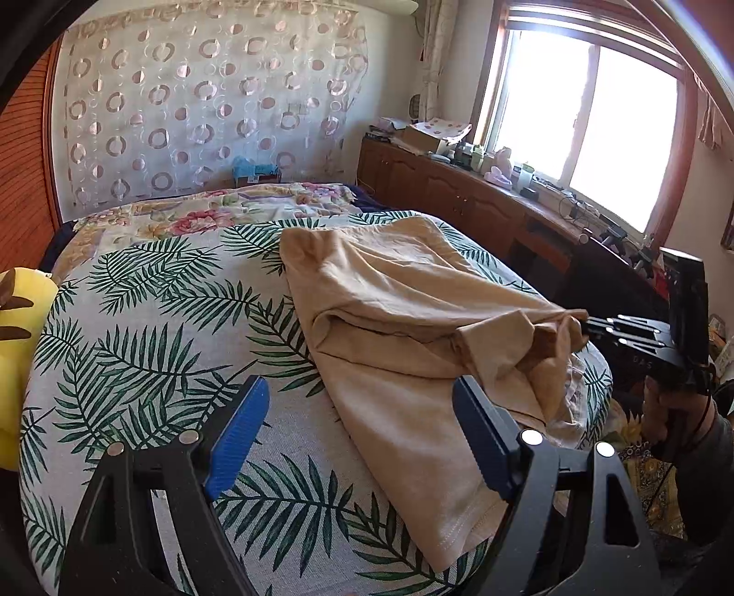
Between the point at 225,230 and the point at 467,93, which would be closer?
the point at 225,230

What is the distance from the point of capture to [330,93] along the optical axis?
1645mm

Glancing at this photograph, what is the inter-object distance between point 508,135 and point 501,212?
0.821m

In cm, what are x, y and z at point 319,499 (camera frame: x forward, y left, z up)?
(14.5, 2.5, -11.8)

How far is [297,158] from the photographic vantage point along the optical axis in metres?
1.888

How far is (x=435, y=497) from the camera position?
5.71 inches

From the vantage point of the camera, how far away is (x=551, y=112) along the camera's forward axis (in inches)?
46.68

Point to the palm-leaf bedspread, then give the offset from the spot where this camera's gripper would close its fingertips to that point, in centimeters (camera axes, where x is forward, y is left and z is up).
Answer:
(160,321), offset (9.3, 19.1, 2.2)

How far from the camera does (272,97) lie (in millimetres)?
1500

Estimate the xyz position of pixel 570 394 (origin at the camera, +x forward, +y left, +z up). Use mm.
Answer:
(238, -232, -95)

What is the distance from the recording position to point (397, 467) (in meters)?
0.161

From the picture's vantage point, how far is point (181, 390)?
17.9 centimetres

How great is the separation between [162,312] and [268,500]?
0.204m

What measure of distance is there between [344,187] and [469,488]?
151.7 cm

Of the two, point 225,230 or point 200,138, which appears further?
point 200,138

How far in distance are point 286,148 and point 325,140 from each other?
30.5 centimetres

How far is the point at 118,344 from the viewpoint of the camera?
19.0 cm
